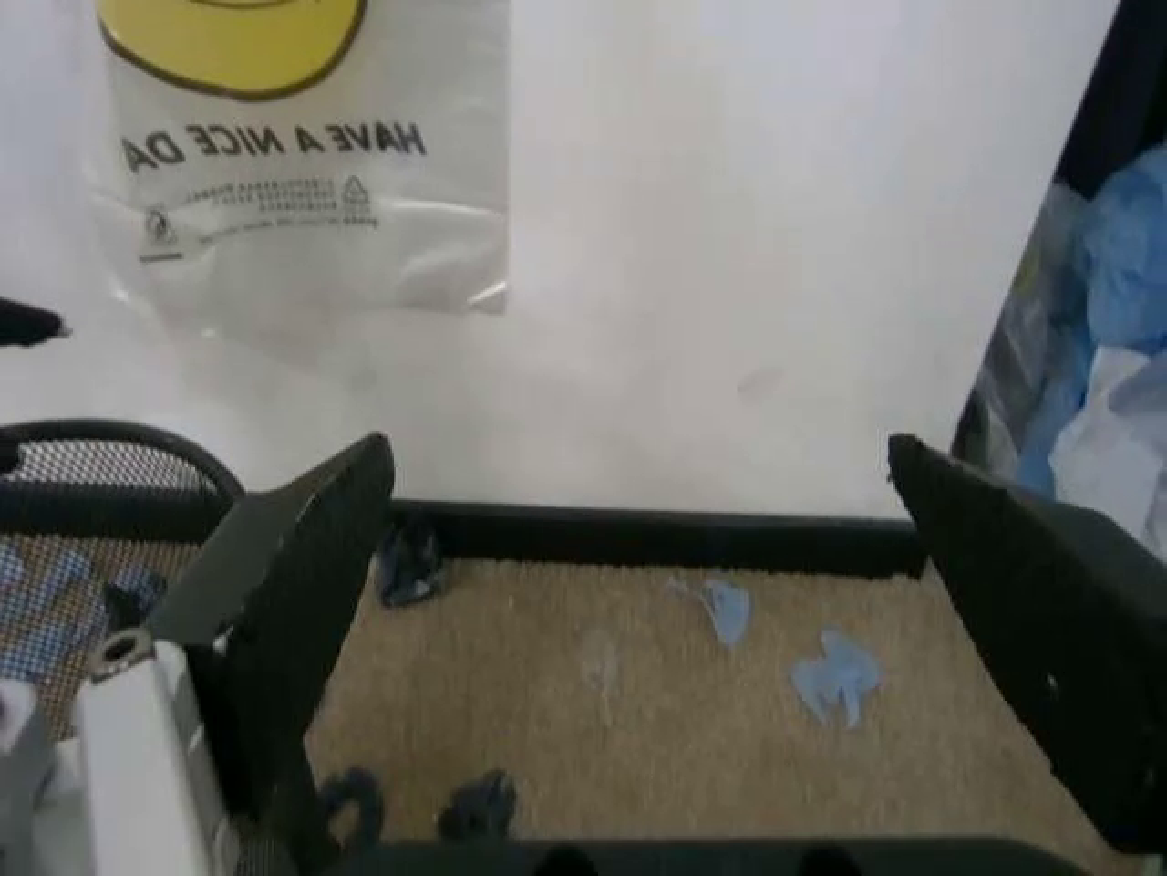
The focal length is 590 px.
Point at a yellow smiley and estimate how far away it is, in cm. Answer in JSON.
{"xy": [252, 50], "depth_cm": 34.6}
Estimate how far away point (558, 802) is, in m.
0.43
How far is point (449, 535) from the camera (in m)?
0.56
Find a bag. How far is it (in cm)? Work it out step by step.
Pixel: (298, 156)
Edges: (88, 166), (504, 166)
Apparent size = 504 - 88 = 416 px
Real size: about 27.7 cm
Distance from the camera = focal length * real size / apparent size = 590 * 27.7 / 416 = 39.3 cm
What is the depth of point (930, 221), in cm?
41.3
